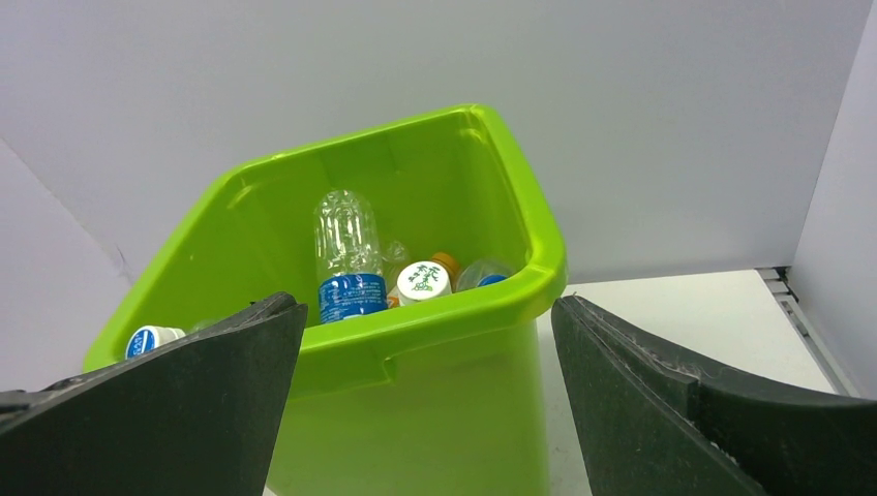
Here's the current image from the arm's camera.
Is the tall lime-green plastic bin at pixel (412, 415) less than 80 millimetres from where the fingers end? Answer: No.
Report fingertip-to-cap at pixel (424, 281) range. [mm] A rough figure will do. Answer: Approximately 101 millimetres.
How big is the gap between the gripper tips and the plastic bottle at pixel (345, 227) in mm? A rough figure will do. Answer: Approximately 314 millimetres.
